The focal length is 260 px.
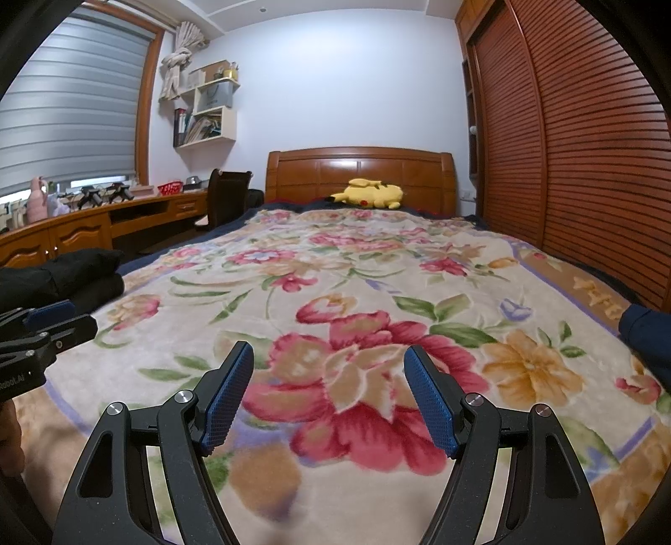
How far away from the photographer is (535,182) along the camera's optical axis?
0.806 m

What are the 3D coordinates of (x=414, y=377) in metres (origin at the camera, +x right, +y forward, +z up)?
(0.037, 0.102, -0.043)

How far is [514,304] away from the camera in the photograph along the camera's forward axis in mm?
404

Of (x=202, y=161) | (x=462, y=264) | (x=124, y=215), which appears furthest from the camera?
(x=202, y=161)

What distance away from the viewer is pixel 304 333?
368 mm

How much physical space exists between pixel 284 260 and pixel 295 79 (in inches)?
76.52

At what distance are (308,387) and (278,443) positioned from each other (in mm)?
82

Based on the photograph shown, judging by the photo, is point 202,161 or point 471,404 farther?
point 202,161

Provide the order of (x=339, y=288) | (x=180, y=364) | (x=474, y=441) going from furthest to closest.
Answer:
(x=339, y=288) > (x=180, y=364) > (x=474, y=441)

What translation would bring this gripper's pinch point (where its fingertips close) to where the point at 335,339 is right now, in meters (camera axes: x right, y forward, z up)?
(0.009, 0.220, -0.049)

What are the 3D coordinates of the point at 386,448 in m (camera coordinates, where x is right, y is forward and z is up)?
(0.046, 0.171, -0.137)

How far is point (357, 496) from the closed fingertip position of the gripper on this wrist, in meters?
0.115

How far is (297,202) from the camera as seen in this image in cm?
191.2

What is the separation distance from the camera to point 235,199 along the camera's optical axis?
1.538 metres

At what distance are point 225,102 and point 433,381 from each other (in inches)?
94.56

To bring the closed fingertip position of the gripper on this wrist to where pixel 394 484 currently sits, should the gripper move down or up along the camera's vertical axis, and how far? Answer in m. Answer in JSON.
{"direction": "down", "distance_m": 0.111}

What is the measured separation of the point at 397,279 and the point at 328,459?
0.451 m

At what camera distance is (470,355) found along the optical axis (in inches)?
11.19

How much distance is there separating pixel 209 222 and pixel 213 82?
146.3 cm

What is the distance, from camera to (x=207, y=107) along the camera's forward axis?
1704mm

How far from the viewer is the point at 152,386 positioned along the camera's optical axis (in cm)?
22.9

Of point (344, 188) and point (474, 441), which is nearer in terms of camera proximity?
point (474, 441)

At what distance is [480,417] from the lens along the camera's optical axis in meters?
0.061

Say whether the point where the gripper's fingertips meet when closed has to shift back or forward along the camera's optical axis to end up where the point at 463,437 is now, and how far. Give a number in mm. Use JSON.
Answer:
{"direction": "back", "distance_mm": 71}

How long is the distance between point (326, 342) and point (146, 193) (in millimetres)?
2031

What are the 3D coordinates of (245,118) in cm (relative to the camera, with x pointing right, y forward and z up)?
(-73.7, 189.2, 141.7)

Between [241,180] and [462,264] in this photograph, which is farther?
[241,180]
